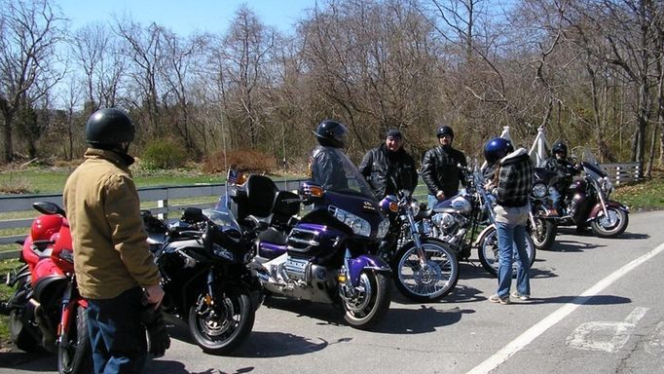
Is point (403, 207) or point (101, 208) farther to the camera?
point (403, 207)

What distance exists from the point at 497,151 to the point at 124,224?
5061 millimetres

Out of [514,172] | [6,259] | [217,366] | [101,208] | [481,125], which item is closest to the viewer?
[101,208]

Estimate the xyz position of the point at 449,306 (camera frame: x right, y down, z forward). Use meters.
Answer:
(1.31, 1.33, 6.98)

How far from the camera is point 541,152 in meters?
17.2

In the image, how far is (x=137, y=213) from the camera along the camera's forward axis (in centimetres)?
339

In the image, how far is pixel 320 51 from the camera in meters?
27.2

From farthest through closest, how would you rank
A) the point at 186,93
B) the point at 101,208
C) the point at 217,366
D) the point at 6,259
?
the point at 186,93
the point at 6,259
the point at 217,366
the point at 101,208

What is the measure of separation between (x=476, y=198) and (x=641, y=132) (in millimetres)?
21004

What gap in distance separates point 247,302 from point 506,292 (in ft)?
10.4

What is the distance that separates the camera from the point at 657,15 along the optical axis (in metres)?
25.8

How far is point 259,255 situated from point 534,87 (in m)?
21.4

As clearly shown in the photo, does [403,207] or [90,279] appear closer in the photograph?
[90,279]

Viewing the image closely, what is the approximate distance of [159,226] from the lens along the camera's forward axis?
19.6 ft

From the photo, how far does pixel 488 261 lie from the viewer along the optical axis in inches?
341

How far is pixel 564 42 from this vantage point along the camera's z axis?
2546 cm

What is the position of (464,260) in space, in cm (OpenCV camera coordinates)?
(203, 112, 958)

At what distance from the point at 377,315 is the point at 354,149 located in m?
22.6

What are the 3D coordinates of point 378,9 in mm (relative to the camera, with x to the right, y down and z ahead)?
(2071, -7964, 27858)

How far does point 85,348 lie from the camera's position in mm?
4318

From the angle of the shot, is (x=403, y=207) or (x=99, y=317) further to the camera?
(x=403, y=207)

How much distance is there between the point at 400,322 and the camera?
6.32 metres

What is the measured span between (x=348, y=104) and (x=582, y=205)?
53.6 feet
